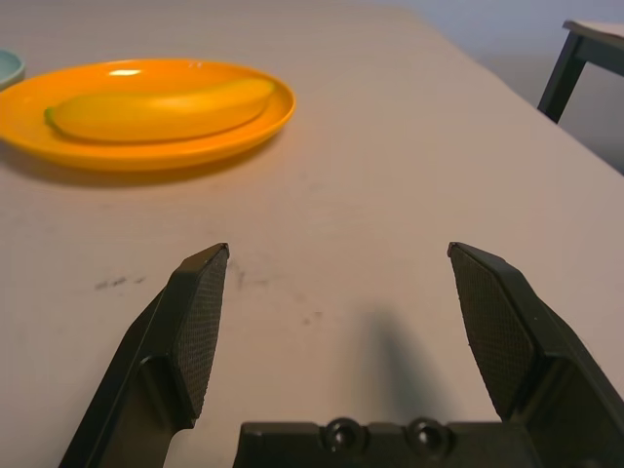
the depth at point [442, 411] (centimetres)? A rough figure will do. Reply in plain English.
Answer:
Point [442, 411] lies at roughly 14 cm from the camera.
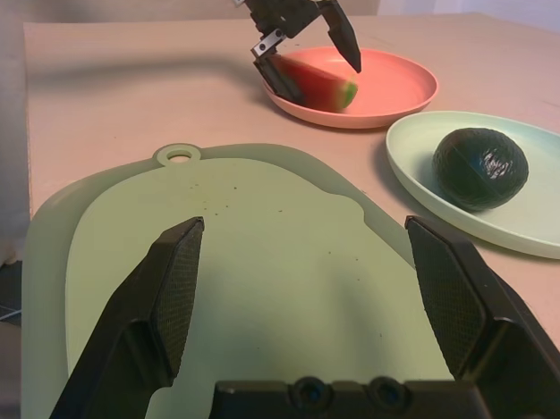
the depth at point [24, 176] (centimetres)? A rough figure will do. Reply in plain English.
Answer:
Point [24, 176] lies at roughly 99 cm from the camera.
